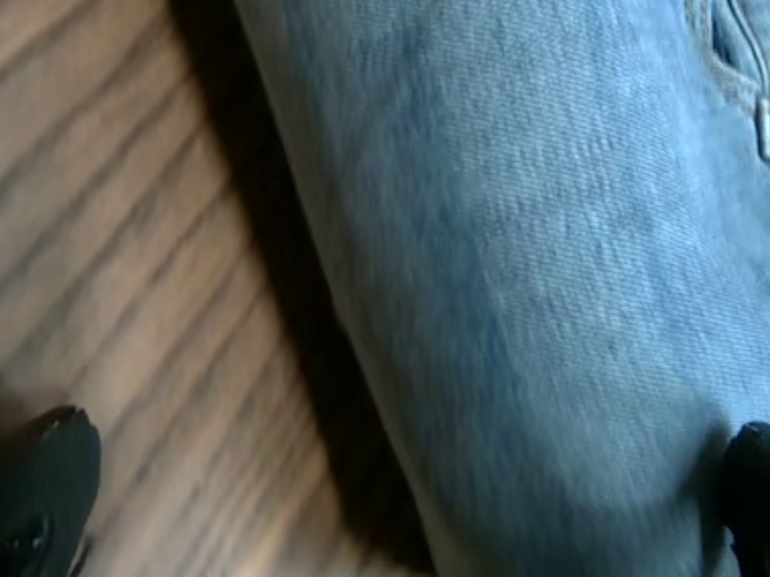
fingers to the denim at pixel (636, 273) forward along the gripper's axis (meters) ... 0.013
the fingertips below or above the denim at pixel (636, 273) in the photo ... below
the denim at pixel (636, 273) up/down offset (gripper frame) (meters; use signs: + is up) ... 0.021
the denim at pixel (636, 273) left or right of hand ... right
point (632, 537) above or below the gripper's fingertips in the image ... below
